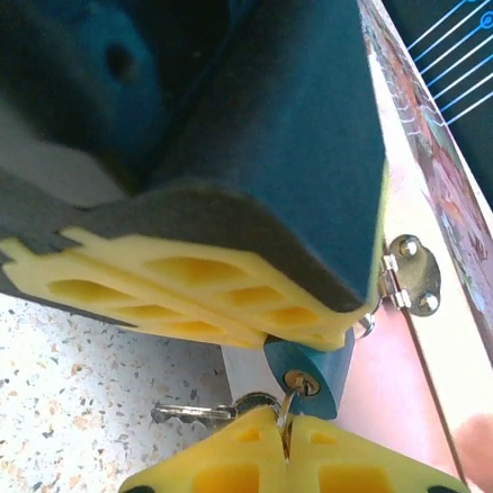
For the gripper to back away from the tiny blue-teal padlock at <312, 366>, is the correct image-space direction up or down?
down
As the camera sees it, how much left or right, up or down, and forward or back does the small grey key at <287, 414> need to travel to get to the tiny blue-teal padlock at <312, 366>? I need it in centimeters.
right 0.5 centimeters, up 1.0 centimeters, forward 0.1 centimeters
